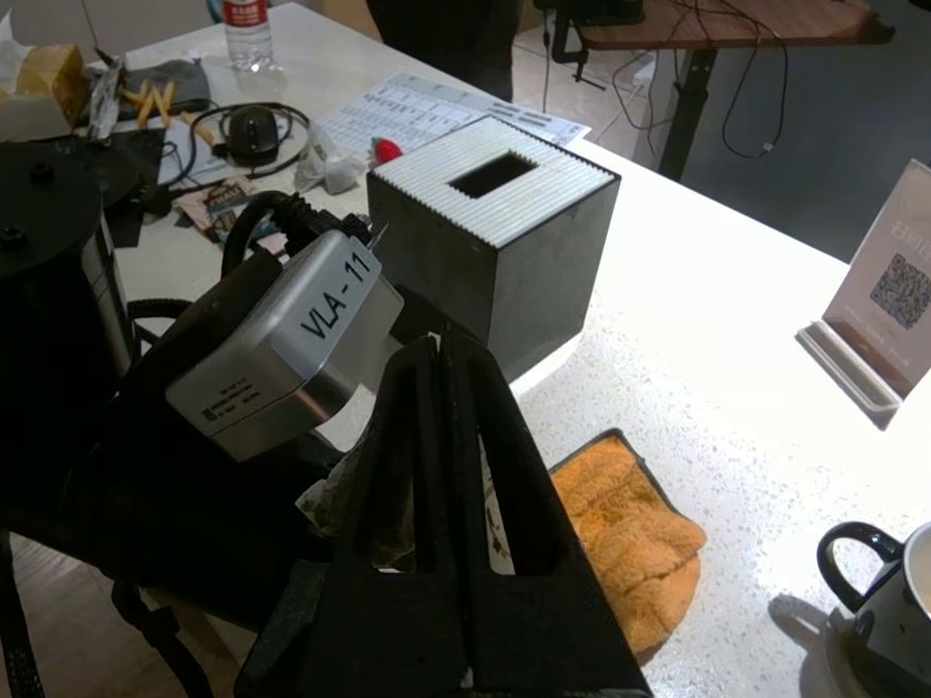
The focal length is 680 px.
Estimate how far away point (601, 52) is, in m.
1.196
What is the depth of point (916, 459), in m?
0.509
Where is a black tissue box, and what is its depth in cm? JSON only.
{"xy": [493, 238], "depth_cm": 45.1}
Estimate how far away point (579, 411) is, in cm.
55.6
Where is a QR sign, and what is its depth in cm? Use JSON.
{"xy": [921, 280], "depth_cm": 49.0}
